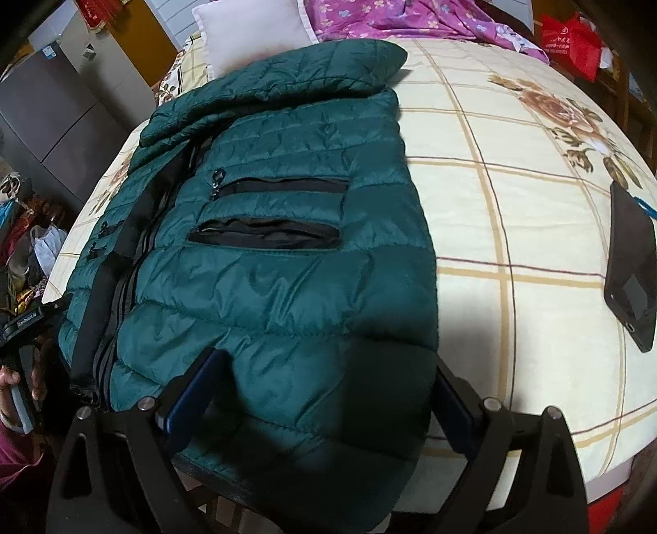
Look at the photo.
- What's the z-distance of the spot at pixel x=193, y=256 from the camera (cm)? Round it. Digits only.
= 14
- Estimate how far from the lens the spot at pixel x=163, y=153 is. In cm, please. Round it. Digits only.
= 30
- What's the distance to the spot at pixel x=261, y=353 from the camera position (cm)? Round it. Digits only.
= 10
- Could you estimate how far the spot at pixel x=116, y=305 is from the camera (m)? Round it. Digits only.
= 0.16
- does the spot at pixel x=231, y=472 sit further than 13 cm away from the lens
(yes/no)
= No
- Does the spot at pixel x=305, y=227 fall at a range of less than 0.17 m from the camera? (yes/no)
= Yes
